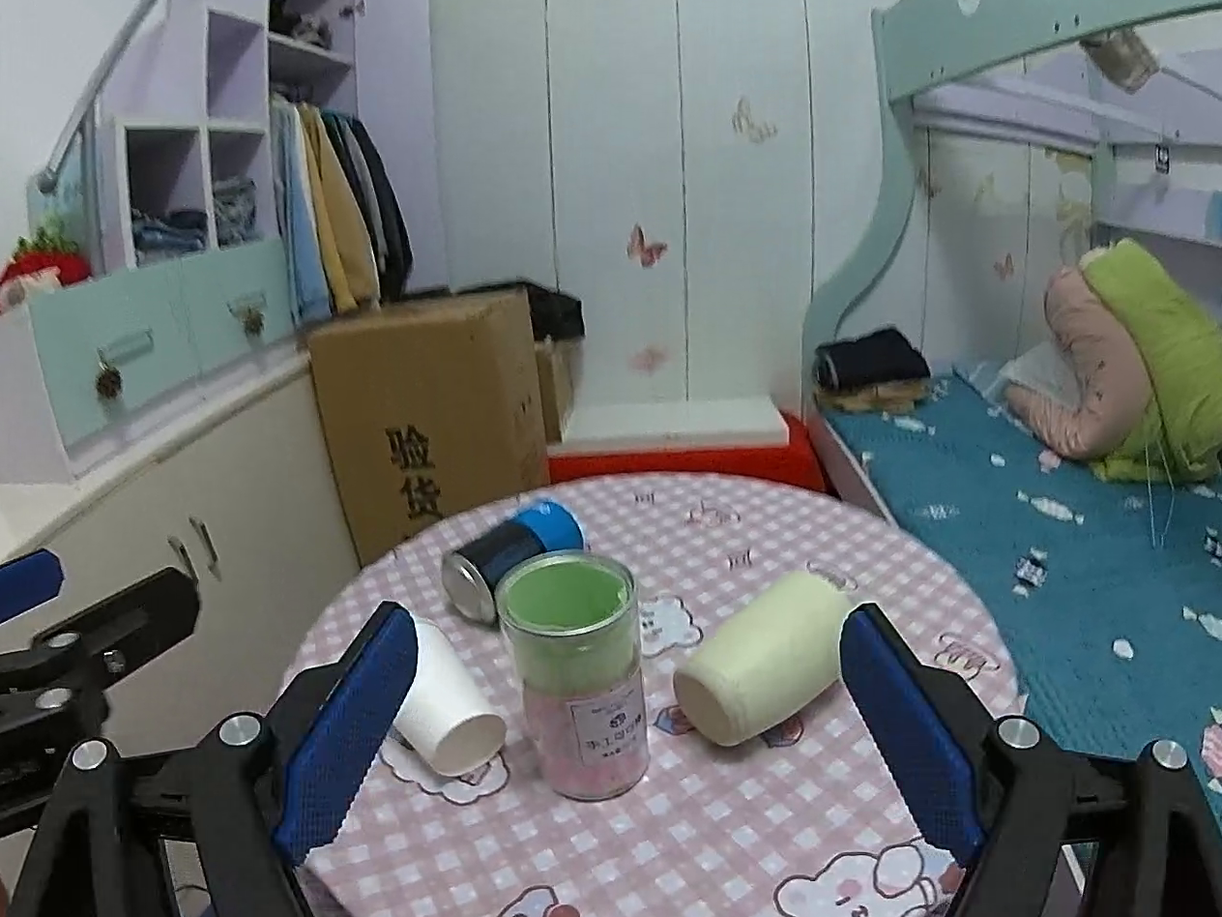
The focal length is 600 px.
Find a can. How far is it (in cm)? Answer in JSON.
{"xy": [471, 570], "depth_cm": 43.3}
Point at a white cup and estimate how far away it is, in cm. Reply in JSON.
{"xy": [450, 723], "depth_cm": 29.7}
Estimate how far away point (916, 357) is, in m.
1.537
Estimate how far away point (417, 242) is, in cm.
166.6
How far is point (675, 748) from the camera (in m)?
0.333
